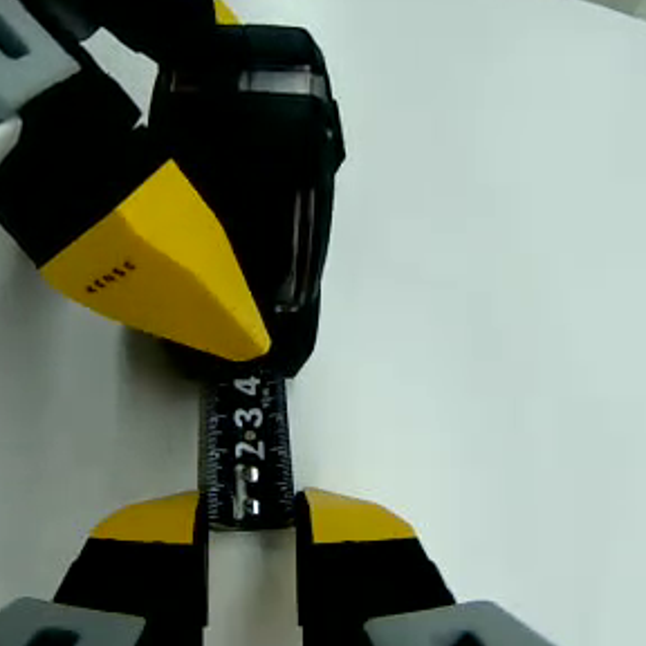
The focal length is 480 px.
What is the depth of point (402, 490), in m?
0.125
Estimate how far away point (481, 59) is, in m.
0.258
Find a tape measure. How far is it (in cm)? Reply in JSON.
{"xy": [247, 490], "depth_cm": 11.1}
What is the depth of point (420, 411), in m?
0.139
